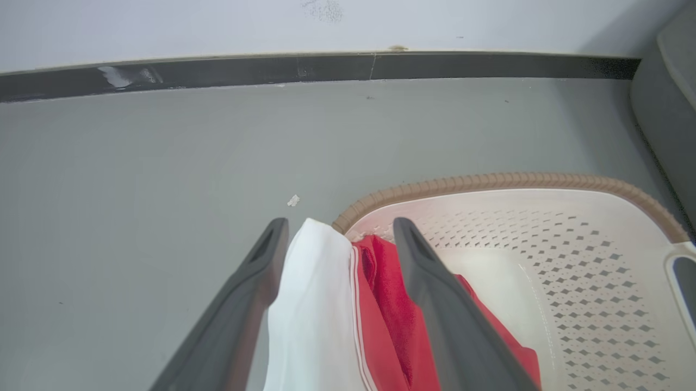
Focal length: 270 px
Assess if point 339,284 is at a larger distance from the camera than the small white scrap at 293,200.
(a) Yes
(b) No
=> (b)
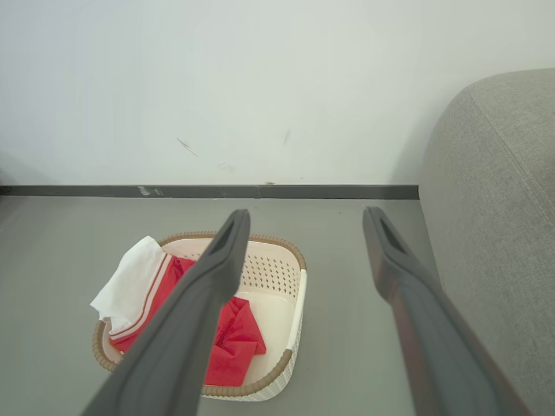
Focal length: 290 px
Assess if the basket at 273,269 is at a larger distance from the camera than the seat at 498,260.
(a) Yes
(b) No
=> (a)
